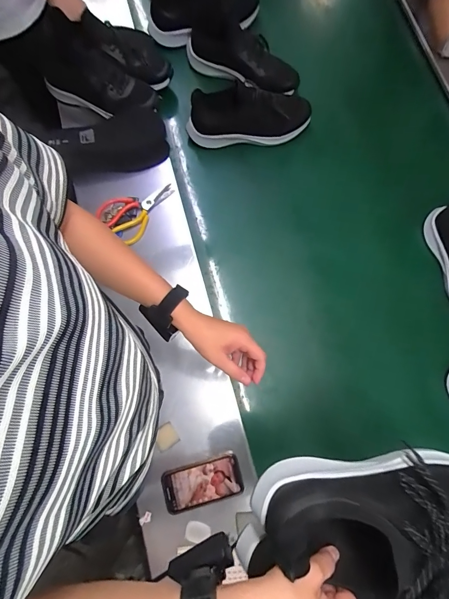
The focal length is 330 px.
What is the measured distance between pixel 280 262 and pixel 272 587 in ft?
2.36

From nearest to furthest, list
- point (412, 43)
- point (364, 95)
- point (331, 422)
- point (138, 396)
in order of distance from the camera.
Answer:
point (138, 396)
point (331, 422)
point (412, 43)
point (364, 95)

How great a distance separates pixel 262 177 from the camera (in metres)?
0.90

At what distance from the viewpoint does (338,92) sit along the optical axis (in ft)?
4.58

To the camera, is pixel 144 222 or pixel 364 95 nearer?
pixel 144 222

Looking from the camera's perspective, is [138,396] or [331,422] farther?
[331,422]

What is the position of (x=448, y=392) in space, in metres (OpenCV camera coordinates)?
(0.481, 0.200, 0.701)

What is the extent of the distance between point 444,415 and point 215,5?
3.684ft

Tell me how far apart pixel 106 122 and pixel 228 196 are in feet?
1.19

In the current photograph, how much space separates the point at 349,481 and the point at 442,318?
555 mm

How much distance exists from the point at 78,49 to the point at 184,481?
974 mm

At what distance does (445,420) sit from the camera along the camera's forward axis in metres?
0.67

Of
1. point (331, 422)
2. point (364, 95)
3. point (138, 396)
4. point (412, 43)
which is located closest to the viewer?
point (138, 396)

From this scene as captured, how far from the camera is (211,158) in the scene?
0.88 meters

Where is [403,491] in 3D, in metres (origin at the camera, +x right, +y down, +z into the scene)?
(0.197, 0.212, 0.360)

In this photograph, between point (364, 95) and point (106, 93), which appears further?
point (364, 95)

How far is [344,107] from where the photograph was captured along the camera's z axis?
1.43m

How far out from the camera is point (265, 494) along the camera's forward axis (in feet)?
1.30

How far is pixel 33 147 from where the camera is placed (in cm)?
33.9

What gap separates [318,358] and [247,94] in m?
0.64

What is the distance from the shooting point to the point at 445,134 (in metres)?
0.96

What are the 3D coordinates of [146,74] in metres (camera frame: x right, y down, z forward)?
(-0.191, -0.553, 0.803)

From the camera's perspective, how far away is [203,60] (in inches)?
33.81
